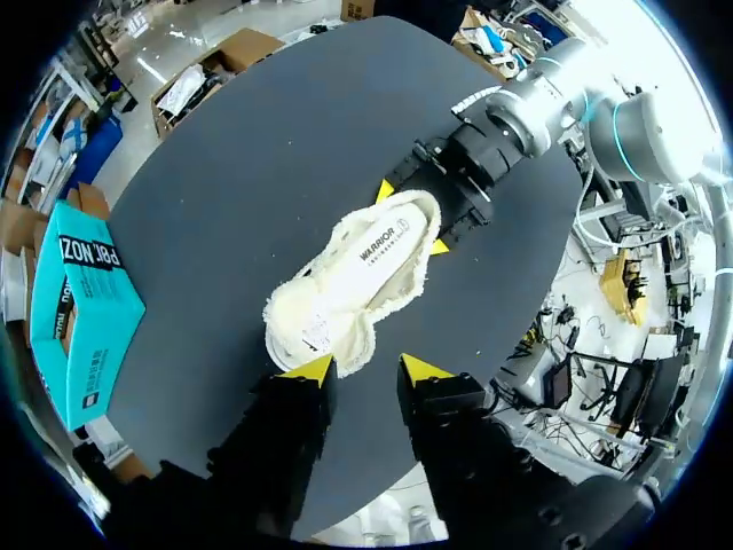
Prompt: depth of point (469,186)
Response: 25.5 cm

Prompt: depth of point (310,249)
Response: 29.4 cm

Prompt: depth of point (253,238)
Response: 28.5 cm

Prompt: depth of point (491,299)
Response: 32.3 cm

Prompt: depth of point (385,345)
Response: 29.7 cm

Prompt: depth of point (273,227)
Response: 29.0 cm

